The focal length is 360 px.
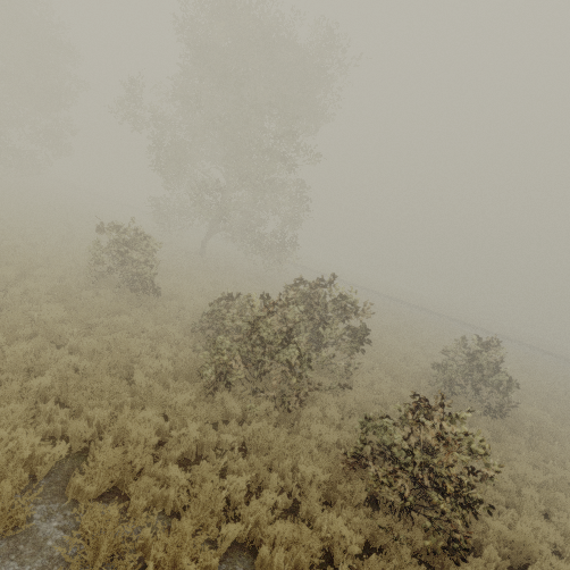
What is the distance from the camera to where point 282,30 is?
937 inches

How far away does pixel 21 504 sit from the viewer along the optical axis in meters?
4.64

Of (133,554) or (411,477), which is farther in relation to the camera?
(411,477)

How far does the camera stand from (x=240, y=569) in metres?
5.29

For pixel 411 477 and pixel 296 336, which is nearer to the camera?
pixel 411 477

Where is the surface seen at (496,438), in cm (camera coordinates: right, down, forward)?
(717, 517, 1270)

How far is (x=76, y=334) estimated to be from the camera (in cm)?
974

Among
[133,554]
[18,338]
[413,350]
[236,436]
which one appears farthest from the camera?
[413,350]

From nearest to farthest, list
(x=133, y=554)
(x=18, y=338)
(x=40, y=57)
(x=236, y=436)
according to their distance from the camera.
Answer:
(x=133, y=554), (x=236, y=436), (x=18, y=338), (x=40, y=57)

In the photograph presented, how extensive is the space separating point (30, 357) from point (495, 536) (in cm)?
995

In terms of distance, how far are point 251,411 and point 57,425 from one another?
3.89 metres

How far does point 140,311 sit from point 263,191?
1211cm

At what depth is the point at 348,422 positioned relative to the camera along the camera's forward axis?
10.1m

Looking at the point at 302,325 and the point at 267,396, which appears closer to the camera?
the point at 267,396

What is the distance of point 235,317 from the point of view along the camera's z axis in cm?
964

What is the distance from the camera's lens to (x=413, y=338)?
905 inches

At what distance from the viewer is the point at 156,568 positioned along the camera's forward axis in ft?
15.7

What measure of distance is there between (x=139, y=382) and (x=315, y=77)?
24.4 meters

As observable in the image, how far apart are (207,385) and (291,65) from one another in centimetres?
2063

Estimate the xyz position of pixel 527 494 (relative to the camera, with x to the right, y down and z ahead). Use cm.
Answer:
(584, 501, 913)

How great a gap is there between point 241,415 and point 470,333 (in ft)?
106

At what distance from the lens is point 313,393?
10513mm

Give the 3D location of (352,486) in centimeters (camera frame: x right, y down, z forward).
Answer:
(128, 380, 716)
